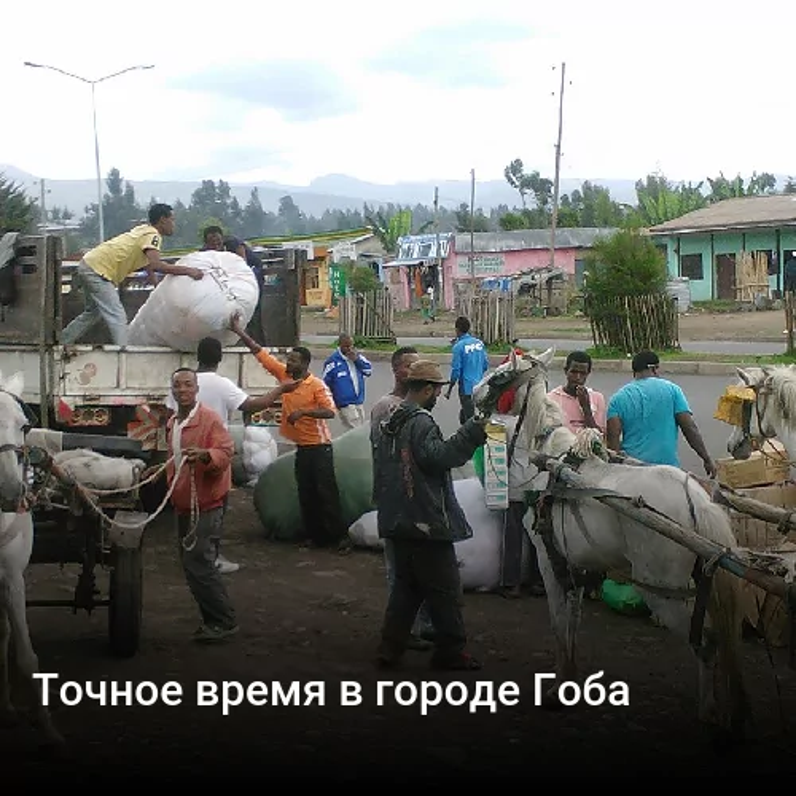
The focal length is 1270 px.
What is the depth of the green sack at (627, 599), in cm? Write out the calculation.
Endpoints: (600, 594), (647, 604)
Physical size ≈ 30.4 cm
Size in the image = √((647 - 600)² + (604 - 594)²) = 48 px
Depth = focal length × physical size / size in the image = 1270 × 30.4 / 48 = 804.3 cm
